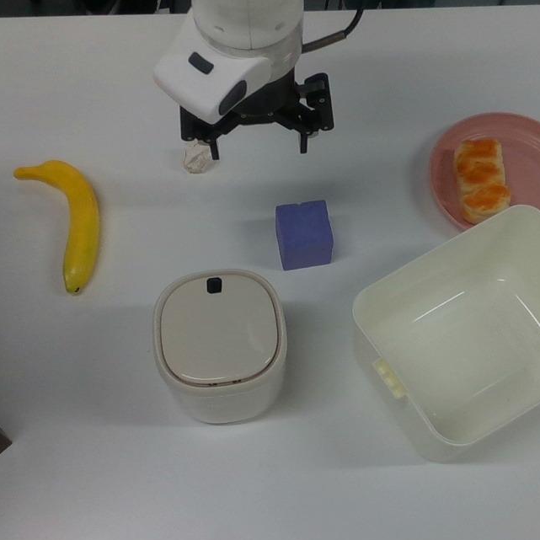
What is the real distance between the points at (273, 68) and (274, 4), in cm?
6.9
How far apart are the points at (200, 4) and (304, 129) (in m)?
0.206
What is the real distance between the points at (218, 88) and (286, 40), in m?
0.066
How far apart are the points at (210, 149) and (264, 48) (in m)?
0.210
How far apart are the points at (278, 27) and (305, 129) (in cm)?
18.2
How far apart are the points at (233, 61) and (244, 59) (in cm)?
0.9
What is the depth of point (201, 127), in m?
0.743
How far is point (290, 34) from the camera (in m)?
0.585
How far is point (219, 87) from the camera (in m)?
0.584
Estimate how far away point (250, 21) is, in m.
0.556
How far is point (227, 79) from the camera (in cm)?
58.5
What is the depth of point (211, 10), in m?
0.556
